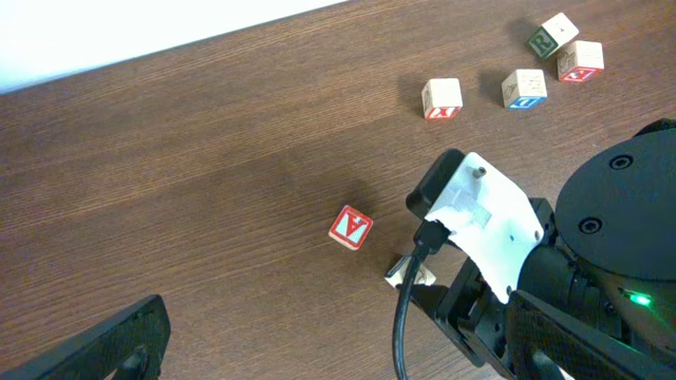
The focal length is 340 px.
> Looking at the picture, what's the actual width of the block seen at <442, 96>?
approximately 37mm
> Straight-line distance, the block seen at <442, 96> to the blue-edged end cube seen at <524, 89>?
approximately 89mm
> Find the depth of the block seen at <442, 96>.
approximately 343mm
